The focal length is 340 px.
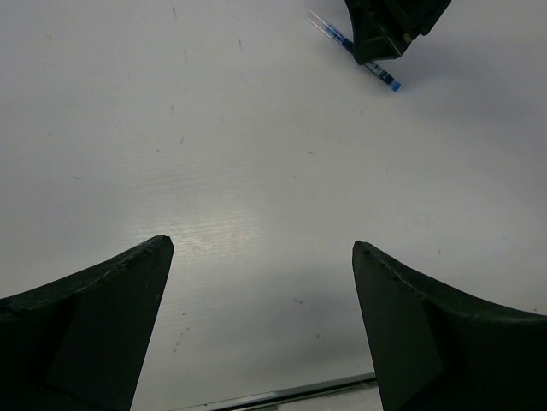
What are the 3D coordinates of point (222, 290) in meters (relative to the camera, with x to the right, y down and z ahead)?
(-0.051, 0.083, 0.340)

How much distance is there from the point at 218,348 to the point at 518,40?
1.638 ft

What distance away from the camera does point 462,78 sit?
15.52 inches

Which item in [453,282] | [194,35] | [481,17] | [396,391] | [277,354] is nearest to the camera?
[396,391]

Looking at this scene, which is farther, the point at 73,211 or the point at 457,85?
the point at 457,85

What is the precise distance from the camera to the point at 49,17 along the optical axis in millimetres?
373

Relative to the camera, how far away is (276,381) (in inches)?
12.99

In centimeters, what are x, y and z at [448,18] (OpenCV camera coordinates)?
(21.4, -23.2, 40.6)

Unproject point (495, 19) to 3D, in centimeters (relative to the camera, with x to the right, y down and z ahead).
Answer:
(27.3, -23.3, 40.9)

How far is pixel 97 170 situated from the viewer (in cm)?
35.0

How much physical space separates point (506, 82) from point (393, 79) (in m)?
0.142

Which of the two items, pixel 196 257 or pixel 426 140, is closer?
pixel 196 257

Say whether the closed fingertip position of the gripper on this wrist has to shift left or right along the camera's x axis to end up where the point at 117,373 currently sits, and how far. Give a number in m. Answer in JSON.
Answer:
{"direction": "left", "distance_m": 0.041}

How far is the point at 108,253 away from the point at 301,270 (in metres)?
0.197

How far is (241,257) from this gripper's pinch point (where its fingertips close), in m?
0.201

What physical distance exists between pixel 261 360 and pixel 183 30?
36.9 centimetres

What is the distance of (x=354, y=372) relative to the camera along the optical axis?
1.103 feet

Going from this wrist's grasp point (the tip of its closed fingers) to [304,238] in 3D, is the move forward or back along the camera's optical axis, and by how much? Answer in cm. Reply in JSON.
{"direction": "forward", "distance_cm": 20.4}

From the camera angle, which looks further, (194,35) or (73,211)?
(194,35)

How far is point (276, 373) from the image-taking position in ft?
1.086

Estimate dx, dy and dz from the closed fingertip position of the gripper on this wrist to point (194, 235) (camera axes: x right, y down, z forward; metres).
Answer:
(-0.075, 0.011, 0.197)

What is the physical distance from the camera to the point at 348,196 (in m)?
0.363

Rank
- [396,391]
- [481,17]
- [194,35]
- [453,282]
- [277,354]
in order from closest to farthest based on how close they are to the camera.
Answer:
[396,391], [277,354], [453,282], [194,35], [481,17]

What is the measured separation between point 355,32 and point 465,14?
183 millimetres

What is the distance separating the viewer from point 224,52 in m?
0.379

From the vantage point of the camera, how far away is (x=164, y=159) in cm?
35.6

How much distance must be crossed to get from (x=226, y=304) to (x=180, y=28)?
310mm
